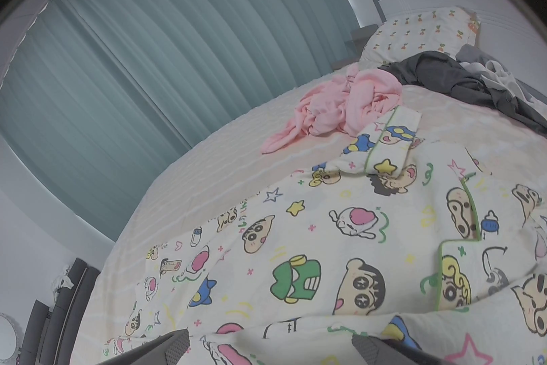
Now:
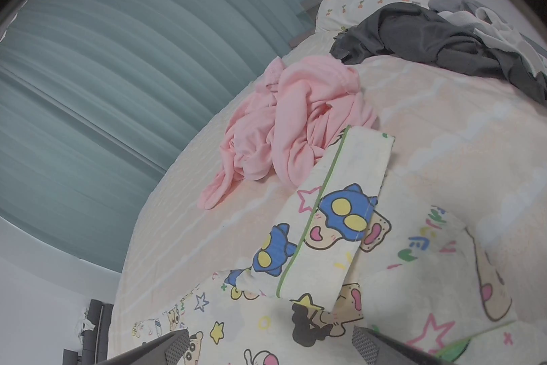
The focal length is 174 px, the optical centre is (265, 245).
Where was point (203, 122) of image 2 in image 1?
[239, 112]
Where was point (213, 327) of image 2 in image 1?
[290, 206]
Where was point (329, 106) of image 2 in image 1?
[385, 97]
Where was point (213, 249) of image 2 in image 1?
[280, 170]
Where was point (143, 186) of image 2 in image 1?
[164, 156]
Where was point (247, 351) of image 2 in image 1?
[332, 211]
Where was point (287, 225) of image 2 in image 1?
[368, 135]
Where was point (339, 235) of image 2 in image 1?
[400, 139]
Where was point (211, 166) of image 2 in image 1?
[263, 133]
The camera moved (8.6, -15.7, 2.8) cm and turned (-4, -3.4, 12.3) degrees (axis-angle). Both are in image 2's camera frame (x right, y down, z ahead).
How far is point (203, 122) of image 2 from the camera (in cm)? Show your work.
Same point in image 1: (239, 112)
Lens distortion: too large to triangulate
Depth ~ 102.9 cm
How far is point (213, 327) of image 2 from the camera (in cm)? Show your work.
Same point in image 1: (290, 206)
Lens distortion: too large to triangulate
Depth ~ 17.5 cm
